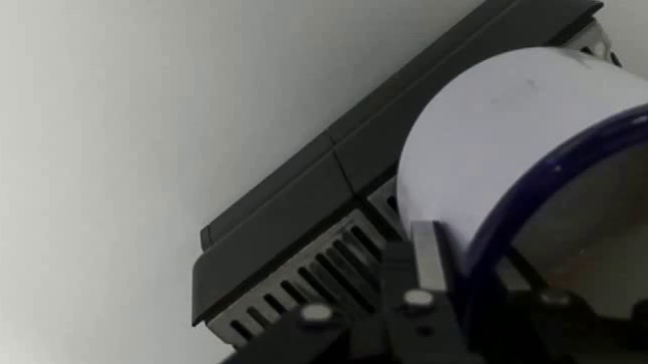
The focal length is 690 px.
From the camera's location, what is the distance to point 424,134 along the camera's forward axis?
0.19 metres

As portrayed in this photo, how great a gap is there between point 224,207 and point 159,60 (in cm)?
6.9

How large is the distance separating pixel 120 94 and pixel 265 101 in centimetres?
5.8

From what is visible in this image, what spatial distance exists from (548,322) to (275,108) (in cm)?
18.2

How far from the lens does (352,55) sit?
0.919 feet

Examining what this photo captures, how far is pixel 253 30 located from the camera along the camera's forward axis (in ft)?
0.89

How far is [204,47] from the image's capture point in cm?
27.0

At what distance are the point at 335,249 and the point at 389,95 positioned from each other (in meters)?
0.07

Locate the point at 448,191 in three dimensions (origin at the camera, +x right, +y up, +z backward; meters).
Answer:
(0.030, -0.002, -0.163)

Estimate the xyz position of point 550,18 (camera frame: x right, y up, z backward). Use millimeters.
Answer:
(72, 52, -221)

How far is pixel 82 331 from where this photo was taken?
1.025 ft

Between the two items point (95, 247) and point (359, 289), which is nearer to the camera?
point (359, 289)

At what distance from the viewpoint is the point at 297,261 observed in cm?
22.7

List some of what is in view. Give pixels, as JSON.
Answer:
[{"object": "cup", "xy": [544, 98]}]

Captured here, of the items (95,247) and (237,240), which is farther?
(95,247)

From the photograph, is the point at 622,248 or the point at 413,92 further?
the point at 413,92

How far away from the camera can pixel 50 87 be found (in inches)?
10.49

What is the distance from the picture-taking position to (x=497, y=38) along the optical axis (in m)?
0.24
